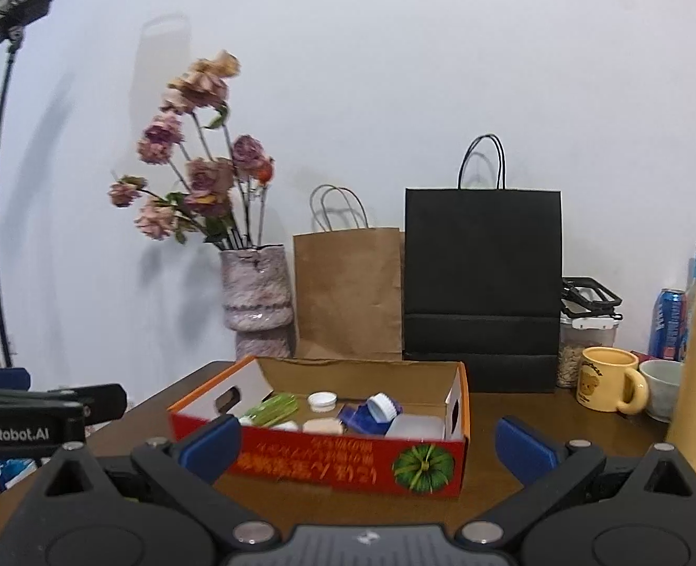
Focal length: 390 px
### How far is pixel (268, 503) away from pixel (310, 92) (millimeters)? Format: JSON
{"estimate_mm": 718}

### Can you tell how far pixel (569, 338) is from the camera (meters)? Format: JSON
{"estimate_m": 0.557}

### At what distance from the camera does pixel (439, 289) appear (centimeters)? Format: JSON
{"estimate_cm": 60.0}

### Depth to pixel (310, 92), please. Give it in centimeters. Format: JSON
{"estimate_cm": 72.3}

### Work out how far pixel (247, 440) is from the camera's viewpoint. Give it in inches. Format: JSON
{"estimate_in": 14.5}

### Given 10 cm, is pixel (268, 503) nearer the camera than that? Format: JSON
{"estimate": false}

